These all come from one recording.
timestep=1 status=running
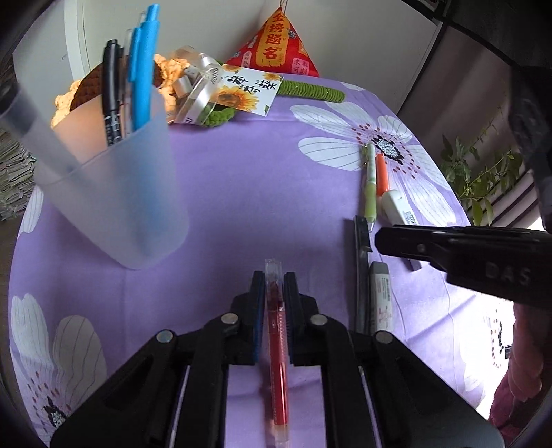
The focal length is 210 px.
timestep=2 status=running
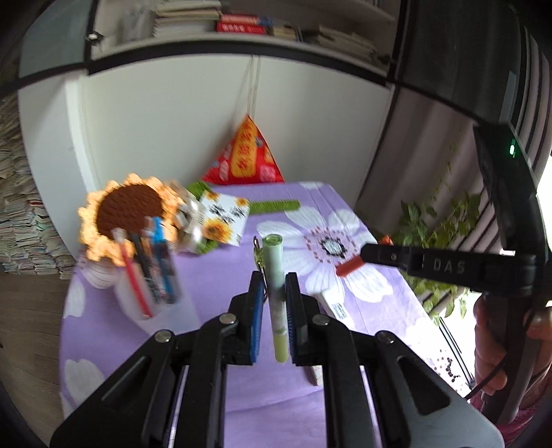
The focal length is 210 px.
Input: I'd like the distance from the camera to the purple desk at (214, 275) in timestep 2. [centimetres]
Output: 29.8
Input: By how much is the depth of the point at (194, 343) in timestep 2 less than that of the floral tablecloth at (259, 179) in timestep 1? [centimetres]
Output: 11.6
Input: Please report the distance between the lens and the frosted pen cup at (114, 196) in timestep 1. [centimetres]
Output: 6.8
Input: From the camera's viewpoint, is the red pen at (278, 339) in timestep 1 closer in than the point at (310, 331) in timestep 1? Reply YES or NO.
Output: NO
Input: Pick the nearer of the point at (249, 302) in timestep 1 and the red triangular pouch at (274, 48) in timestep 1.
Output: point at (249, 302) in timestep 1
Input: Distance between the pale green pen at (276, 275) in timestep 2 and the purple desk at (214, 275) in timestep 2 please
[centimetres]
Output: 21.5
